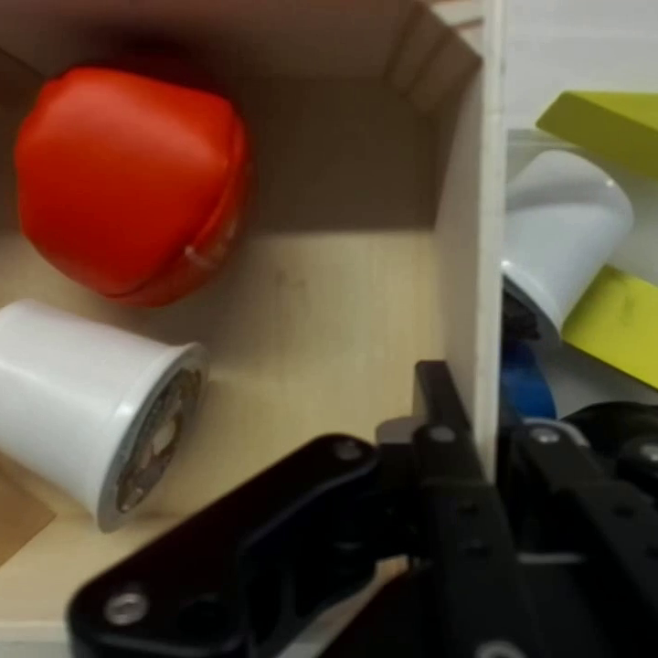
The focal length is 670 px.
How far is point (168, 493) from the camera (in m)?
0.196
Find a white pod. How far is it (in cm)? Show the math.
Location: (47, 397)
Opposite edges: (23, 466), (124, 331)
Span in pixels = sqrt((124 - 23)^2 + (466 - 331)^2) = 169 px
True span ≈ 3.8 cm
Depth = focal length * true span / span in pixels = 670 * 3.8 / 169 = 15.1 cm
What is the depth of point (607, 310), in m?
0.226
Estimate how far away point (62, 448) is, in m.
0.147
